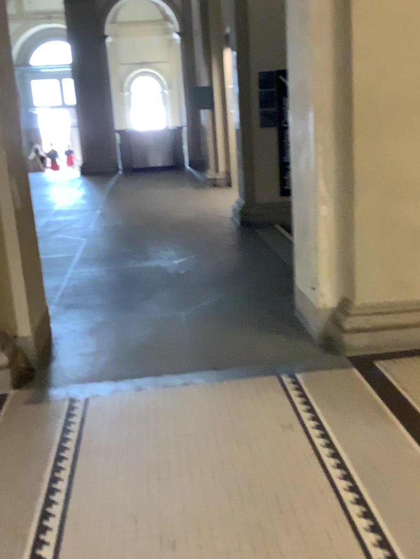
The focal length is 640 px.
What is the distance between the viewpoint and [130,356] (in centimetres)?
402

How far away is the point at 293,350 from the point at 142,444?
1.34 meters

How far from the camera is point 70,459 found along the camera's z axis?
2875 mm

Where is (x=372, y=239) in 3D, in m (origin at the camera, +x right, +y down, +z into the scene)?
(0.93, -0.23, 3.62)

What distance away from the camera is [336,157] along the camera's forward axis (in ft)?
12.1

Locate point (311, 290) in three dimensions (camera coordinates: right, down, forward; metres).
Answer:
(0.65, 0.07, 4.05)

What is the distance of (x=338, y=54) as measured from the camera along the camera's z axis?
140 inches

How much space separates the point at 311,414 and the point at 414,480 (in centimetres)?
66

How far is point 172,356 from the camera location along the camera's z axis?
3974 millimetres

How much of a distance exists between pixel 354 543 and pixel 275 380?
1354 millimetres

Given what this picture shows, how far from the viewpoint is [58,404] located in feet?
11.3

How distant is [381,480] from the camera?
2533 mm

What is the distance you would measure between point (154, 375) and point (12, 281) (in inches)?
38.5

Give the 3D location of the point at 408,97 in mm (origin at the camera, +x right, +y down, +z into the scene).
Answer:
(1088, -999, 3433)

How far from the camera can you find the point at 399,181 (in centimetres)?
356

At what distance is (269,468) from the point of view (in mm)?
2675
